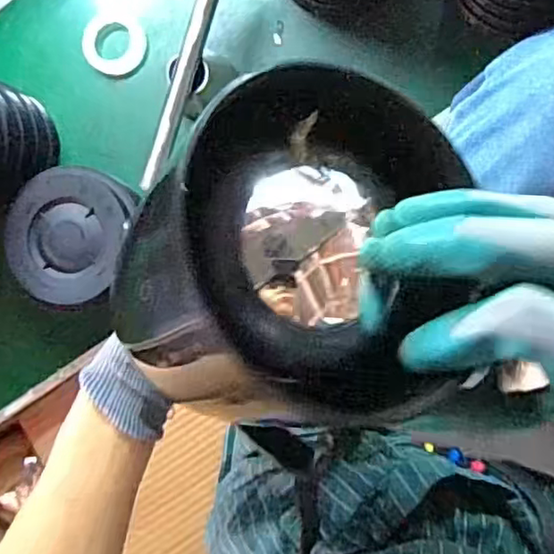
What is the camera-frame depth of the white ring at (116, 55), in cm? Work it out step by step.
Opposite edges: (80, 47), (148, 47)
True size across the view ≈ 6.3 cm
Size in the image = 148 - 80 = 68 px
Focal length ≈ 620 px
Depth = focal length · true size / size in the image = 620 · 6.3 / 68 = 57.4 cm
